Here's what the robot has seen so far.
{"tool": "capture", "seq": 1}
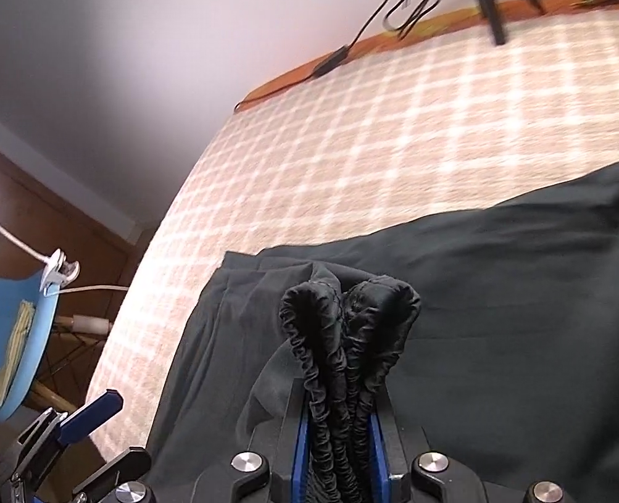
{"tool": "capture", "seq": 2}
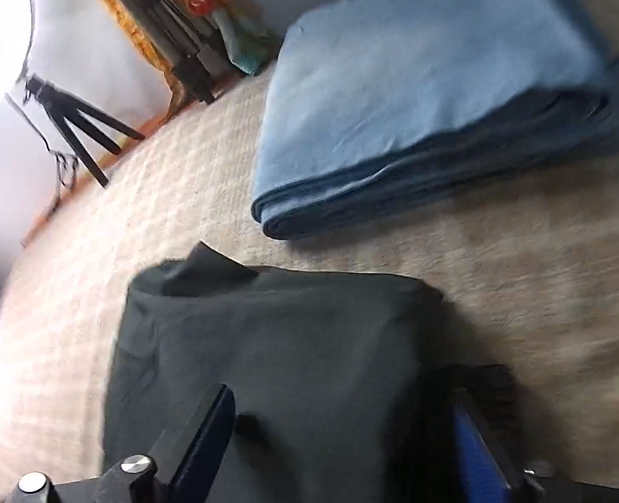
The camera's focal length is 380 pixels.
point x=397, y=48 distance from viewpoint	24.1 cm.
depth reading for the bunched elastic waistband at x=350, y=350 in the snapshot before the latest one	9.2 cm.
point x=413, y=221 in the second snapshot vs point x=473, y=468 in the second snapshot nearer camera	Point x=473, y=468 in the second snapshot.
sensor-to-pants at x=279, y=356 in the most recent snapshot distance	15.0 cm.
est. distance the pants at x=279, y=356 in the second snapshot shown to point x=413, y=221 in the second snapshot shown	10.3 cm.
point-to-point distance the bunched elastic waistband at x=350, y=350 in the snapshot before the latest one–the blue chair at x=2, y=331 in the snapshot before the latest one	116.4 cm.
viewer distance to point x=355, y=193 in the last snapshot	20.5 cm.
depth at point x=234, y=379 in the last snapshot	15.0 cm.
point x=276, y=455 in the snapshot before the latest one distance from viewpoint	7.3 cm.
